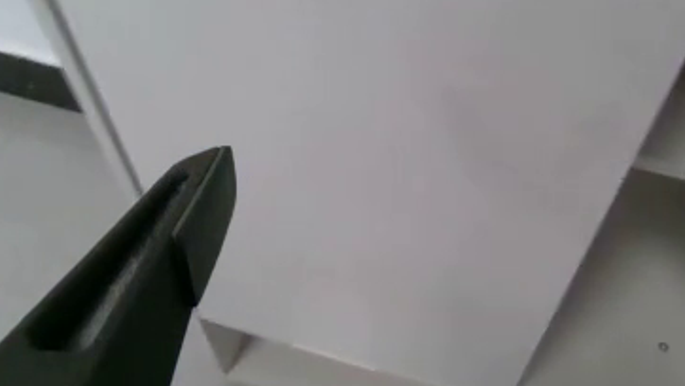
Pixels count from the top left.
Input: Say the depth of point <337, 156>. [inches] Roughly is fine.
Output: approx. 13 in
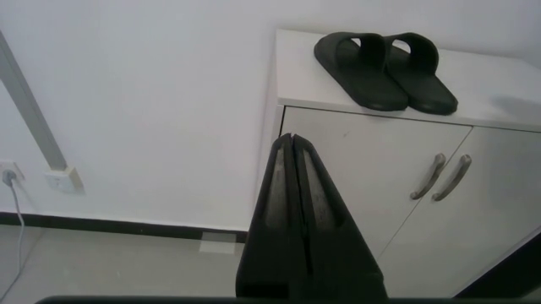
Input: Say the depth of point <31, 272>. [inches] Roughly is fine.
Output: approx. 36 in
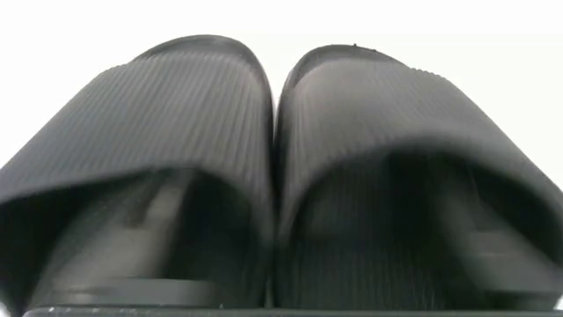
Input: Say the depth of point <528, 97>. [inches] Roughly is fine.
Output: approx. 7 in
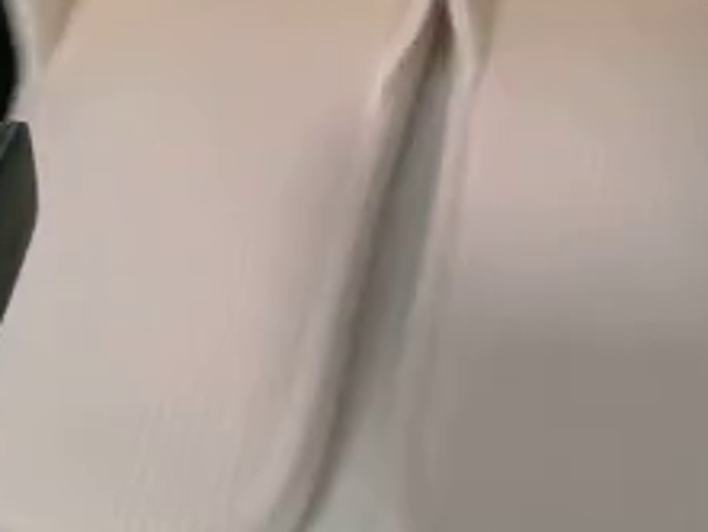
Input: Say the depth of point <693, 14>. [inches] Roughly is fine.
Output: approx. 9 in
